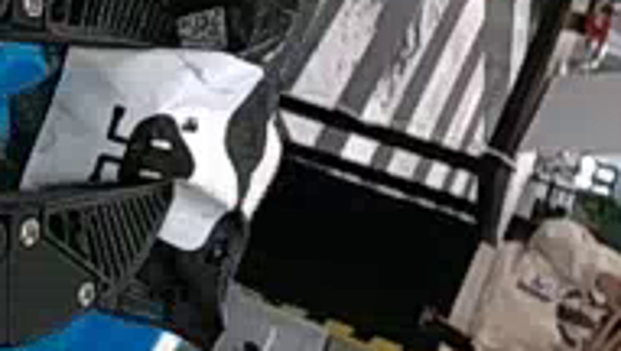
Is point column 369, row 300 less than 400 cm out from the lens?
Yes.
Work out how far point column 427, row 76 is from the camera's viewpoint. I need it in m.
4.264 m or so.
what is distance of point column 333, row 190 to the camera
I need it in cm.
Maybe 194.6 cm.
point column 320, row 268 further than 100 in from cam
No.
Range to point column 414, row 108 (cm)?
I'd say 418.4 cm.
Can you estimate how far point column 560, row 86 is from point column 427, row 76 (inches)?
They're about 107.7 in apart.
